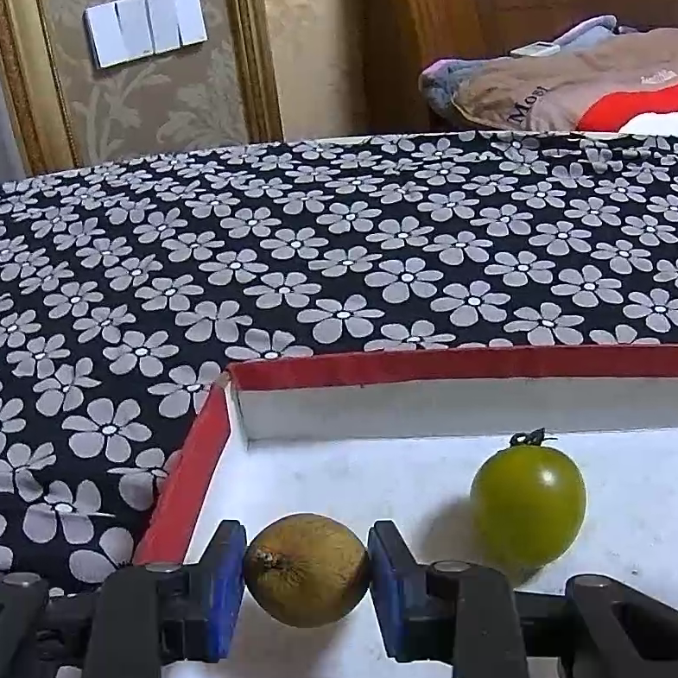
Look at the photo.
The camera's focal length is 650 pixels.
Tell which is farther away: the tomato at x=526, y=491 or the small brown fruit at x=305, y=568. the tomato
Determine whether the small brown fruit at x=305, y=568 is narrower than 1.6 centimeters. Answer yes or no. no
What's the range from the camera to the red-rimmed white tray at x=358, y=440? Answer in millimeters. 226 millimeters
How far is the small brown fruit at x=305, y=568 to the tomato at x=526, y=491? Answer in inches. 2.7 inches
